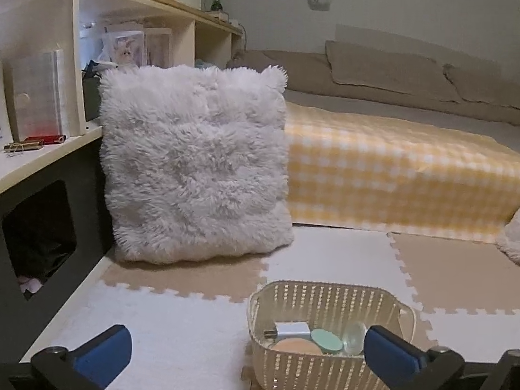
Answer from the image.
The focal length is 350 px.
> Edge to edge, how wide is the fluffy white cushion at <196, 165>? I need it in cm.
About 34.6 centimetres across.
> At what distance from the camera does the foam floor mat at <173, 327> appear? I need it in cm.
The depth is 51.6 centimetres.
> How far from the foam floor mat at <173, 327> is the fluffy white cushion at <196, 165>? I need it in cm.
About 26.9 centimetres apart.
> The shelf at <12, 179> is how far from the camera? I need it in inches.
It's 14.2 inches away.
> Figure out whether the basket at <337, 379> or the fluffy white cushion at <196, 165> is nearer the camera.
the basket
